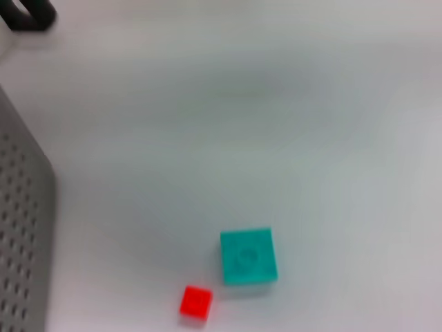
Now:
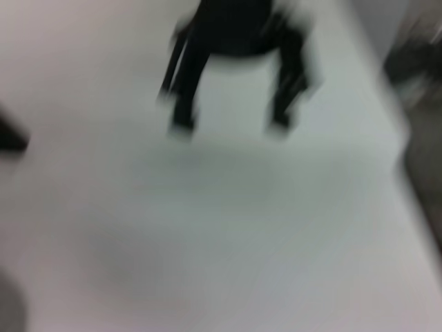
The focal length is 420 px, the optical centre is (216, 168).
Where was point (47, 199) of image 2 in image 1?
[56, 91]
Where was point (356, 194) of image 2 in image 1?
[391, 58]
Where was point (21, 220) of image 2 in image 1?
[31, 112]
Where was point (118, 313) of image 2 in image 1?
[140, 190]
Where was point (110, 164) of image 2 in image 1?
[120, 53]
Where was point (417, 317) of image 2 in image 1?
out of view
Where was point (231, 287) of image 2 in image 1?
[260, 157]
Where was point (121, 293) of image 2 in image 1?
[142, 172]
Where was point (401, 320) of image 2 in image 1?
out of view
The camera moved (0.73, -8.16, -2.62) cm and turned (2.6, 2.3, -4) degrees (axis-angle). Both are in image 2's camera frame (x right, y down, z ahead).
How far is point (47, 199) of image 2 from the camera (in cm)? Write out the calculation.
Same point in image 1: (56, 91)
Lens distortion: small
Corrected for the turn = (56, 91) rotated by (-2.6, -2.3, 4) degrees = (43, 98)
Shift in y = 98 − 199 = -101 px
Pixels from centre = 98 − 168 = -70 px
Depth = (focal length × move down − pixels from centre × move ahead) / shift = (420 × (-8.16) − (-70) × (-2.62)) / (-101) = (-3427.2 − 183.4) / (-101) = -3610.6 / (-101) = 35.7 cm
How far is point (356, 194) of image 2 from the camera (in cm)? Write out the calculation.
Same point in image 1: (391, 58)
Lens distortion: small
Corrected for the turn = (391, 58) rotated by (-2.6, -2.3, 4) degrees = (376, 91)
Shift in y = 91 − 194 = -103 px
Pixels from centre = 91 − 168 = -77 px
Depth = (focal length × move down − pixels from centre × move ahead) / shift = (420 × (-8.16) − (-77) × (-2.62)) / (-103) = (-3427.2 − 201.74) / (-103) = -3628.94 / (-103) = 35.2 cm
